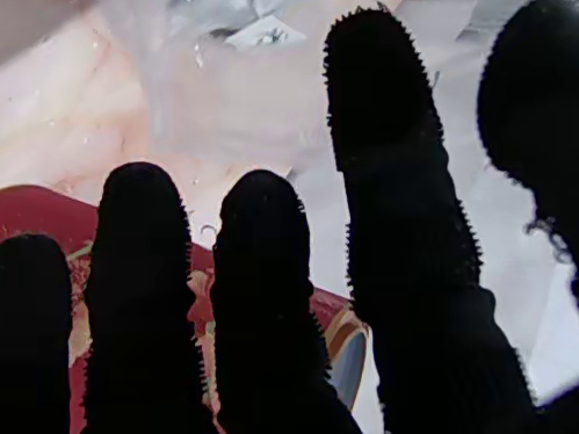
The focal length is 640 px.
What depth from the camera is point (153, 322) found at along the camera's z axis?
4.81 inches

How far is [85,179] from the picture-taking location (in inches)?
13.94

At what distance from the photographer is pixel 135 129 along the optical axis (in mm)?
382

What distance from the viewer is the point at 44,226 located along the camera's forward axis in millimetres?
271

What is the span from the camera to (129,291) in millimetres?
124

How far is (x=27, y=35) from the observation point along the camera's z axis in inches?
11.03

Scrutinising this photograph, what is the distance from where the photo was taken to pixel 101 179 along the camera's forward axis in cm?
36.8

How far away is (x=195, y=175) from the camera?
46.7cm
